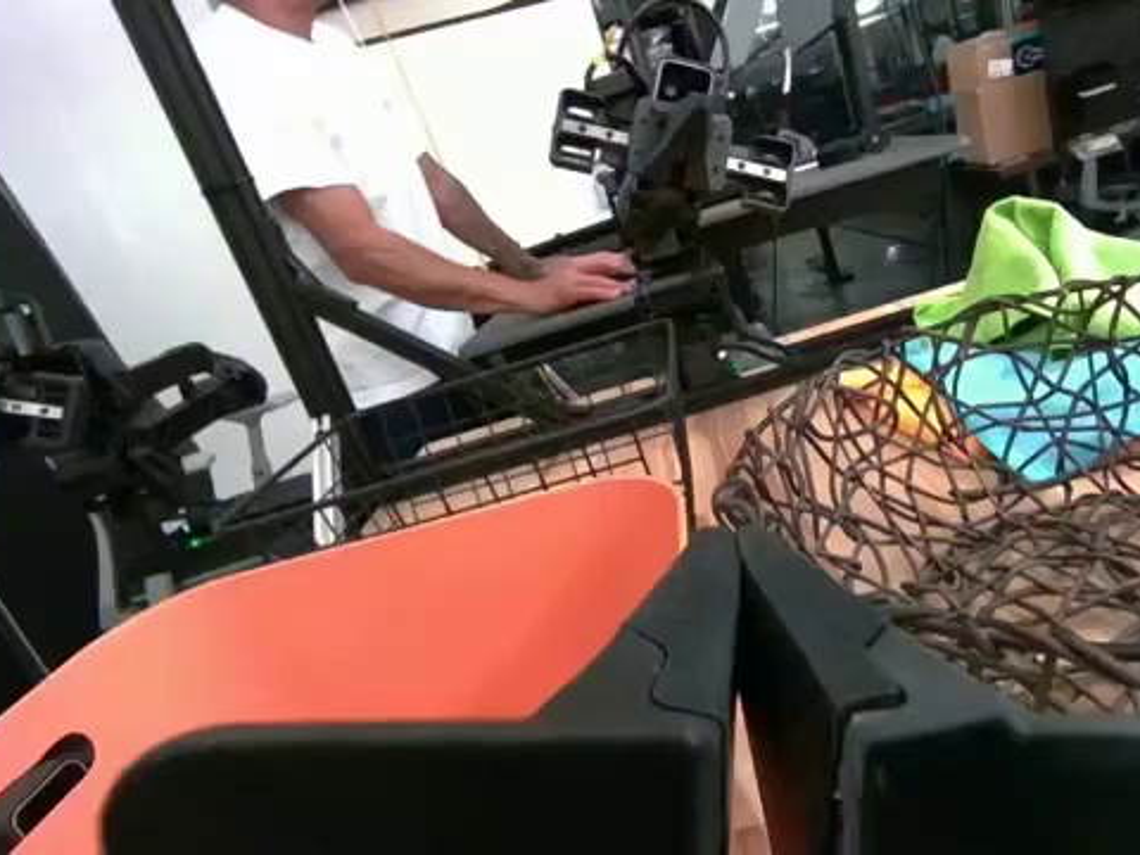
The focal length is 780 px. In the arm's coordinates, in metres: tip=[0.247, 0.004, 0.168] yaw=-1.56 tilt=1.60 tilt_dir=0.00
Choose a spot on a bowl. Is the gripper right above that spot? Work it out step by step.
Bowl: at (1081, 547)
Spot straight below the gripper: below the picture
Error right in the picture ≈ 0.153 m
Error up in the picture ≈ 0.246 m
Picture right, in the arm's axes = (cos(yaw), sin(yaw)) = (cos(-1.56), sin(-1.56)) = (0.011, -1.000)
Picture up, in the arm's axes = (-sin(yaw), cos(yaw)) = (1.000, 0.011)
Move = error right × picture right + error up × picture up = 0.153 × (0.011, -1.000) + 0.246 × (1.000, 0.011) = (0.248, -0.150) m
Target = tip + move = (0.247, 0.004) + (0.248, -0.150) = (0.495, -0.146) m
Length of the move = √(0.248² + (-0.150)²) = 0.290 m
Lined up (within 0.02 m)? 0.290 ≥ 0.02, so no
